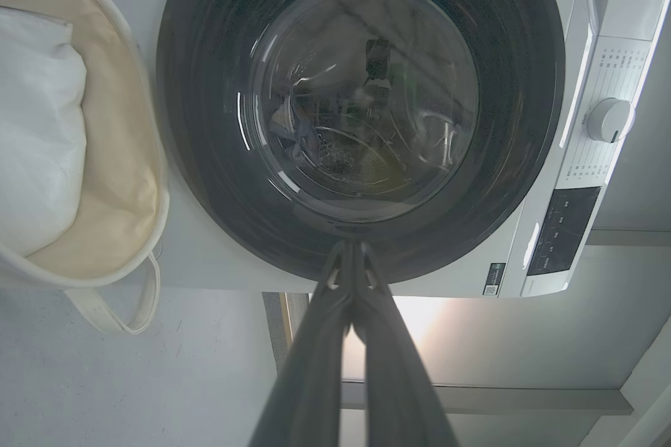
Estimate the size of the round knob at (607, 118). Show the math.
Real span ≈ 5.9 cm
Edges: (602, 141), (613, 98)
Span in pixels = √((613 - 602)² + (141 - 98)²) = 44 px
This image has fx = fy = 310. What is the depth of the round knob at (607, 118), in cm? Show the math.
Depth = focal length × real span / span in pixels = 310 × 5.9 / 44 = 41.6 cm
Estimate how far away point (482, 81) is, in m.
0.383
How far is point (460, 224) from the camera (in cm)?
44.0
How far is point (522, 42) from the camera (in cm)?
34.0
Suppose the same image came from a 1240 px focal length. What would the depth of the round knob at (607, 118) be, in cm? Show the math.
Depth = focal length × real span / span in pixels = 1240 × 5.9 / 44 = 166.3 cm
